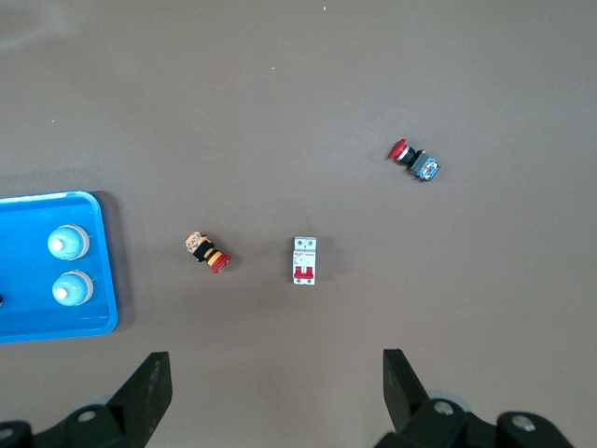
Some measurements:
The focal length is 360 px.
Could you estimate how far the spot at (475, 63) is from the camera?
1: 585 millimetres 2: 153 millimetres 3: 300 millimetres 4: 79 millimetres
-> 1
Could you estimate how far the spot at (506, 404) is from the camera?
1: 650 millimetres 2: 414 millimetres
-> 1
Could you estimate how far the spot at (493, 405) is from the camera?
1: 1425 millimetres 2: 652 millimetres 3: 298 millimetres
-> 2
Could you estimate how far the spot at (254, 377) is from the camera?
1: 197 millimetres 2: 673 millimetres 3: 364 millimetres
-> 2
